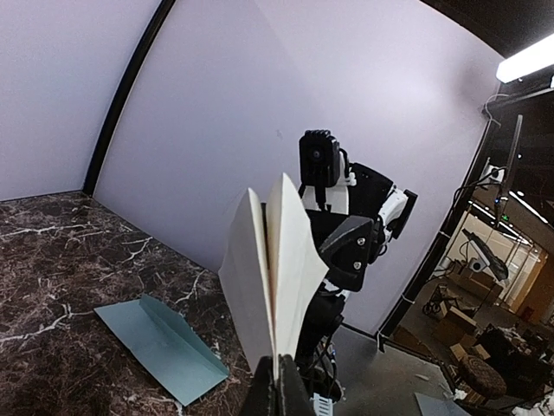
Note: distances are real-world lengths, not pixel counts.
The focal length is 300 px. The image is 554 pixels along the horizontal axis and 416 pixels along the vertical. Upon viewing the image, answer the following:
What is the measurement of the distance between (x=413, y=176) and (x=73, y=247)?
32.32 inches

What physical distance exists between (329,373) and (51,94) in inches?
35.36

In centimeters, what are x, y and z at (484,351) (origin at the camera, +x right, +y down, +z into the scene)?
(245.9, 162.7, 251.9)

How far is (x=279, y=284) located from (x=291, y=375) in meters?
0.028

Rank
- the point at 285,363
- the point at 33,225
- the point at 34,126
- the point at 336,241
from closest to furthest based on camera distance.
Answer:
1. the point at 285,363
2. the point at 336,241
3. the point at 33,225
4. the point at 34,126

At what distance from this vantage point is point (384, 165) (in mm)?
713

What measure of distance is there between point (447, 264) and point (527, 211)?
446.8cm

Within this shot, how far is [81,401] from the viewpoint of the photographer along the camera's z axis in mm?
257

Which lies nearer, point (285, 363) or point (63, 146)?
point (285, 363)

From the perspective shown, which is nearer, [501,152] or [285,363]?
[285,363]

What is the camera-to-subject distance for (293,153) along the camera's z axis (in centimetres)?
75.0

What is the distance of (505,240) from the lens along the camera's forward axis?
11.979 ft

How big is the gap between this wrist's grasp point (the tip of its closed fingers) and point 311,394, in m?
0.469

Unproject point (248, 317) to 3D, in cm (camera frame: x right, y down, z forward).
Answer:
(-0.7, 3.4, 9.1)

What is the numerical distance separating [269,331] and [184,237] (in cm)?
79.1

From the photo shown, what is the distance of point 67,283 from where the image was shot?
16.94 inches

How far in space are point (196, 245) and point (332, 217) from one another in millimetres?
624

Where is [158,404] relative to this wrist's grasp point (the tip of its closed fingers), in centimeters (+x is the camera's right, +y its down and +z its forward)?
(-15.0, 20.4, 22.5)

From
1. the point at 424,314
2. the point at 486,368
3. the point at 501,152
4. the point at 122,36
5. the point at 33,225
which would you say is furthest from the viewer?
the point at 424,314

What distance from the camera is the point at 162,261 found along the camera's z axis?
26.68 inches

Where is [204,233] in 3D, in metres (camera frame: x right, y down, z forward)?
(-0.183, 0.068, 0.820)

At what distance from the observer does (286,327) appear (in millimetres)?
85

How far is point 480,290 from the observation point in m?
3.568

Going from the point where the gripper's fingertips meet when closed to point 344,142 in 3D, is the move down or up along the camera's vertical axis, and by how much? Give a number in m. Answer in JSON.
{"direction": "up", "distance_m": 0.222}

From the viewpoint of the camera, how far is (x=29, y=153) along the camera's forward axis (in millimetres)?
569

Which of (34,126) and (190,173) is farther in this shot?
(190,173)

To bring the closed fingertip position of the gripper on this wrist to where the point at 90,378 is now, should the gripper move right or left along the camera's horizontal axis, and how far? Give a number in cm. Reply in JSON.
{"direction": "left", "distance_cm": 23.7}
